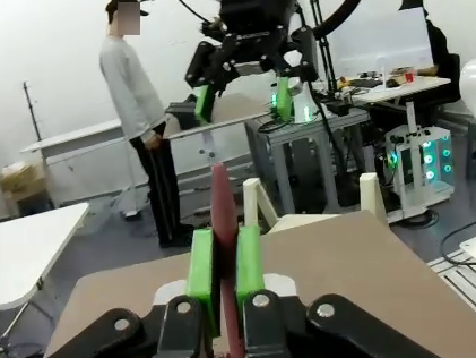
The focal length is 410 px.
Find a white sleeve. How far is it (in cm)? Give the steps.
Position in the image: (113, 62)
Endpoints: (108, 50), (142, 140)
Size in the image = √((142 − 108)² + (140 − 50)²) = 96 px
True size ≈ 57.3 cm
Distance from the camera = focal length × true size / size in the image = 410 × 57.3 / 96 = 244.7 cm
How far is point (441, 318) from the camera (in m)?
0.434
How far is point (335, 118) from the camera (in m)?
2.282
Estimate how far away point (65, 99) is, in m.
4.074
